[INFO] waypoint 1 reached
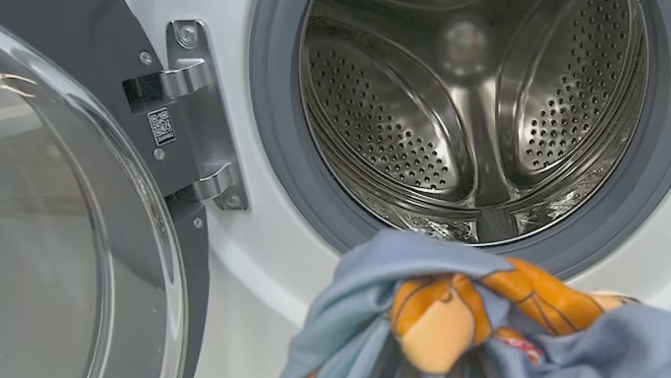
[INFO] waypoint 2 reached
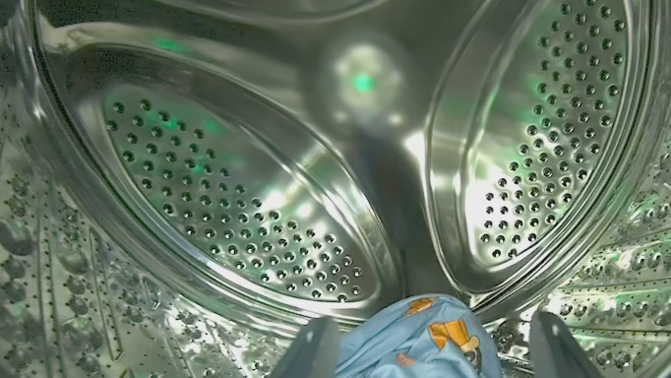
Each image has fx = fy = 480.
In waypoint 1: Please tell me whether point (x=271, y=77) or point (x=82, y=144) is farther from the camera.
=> Point (x=271, y=77)
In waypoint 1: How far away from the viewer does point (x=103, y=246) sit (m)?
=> About 0.269 m
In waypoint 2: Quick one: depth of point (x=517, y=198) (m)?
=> About 0.426 m
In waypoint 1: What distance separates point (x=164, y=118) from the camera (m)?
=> About 0.323 m
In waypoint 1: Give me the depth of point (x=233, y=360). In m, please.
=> About 0.452 m
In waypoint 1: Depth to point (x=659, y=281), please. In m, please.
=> About 0.354 m
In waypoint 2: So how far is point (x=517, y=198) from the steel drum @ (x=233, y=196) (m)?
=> About 0.254 m
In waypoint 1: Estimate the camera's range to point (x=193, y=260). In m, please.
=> About 0.349 m
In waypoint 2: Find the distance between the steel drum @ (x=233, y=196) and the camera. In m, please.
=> About 0.449 m
